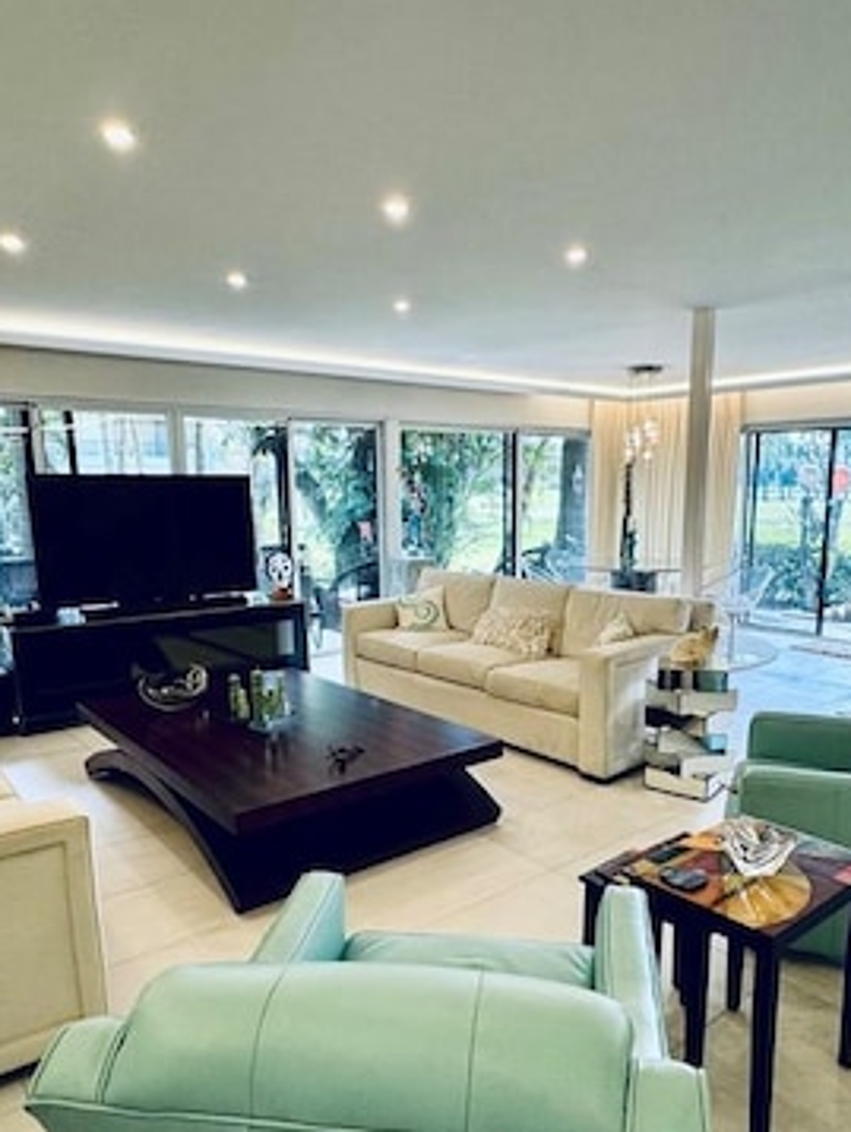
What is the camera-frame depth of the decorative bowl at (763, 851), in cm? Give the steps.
Opposite edges: (720, 846), (797, 846)
True size parallel to the image plane ≈ 17.7 cm
Apparent size = 797 − 720 = 77 px
Focal length ≈ 790 px
Depth = focal length × true size ÷ apparent size = 790 × 17.7 ÷ 77 = 181.6 cm
